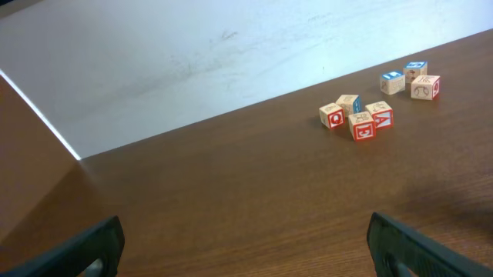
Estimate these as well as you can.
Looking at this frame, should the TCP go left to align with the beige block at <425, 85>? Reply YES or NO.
NO
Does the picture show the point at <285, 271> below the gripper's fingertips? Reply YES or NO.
YES
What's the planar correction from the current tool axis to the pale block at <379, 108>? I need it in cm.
right 20.0 centimetres, then down 5.3 centimetres
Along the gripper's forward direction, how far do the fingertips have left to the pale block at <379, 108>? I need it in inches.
11.4 inches
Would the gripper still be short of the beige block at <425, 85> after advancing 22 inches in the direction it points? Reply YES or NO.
NO
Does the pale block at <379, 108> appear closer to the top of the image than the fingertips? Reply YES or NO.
YES
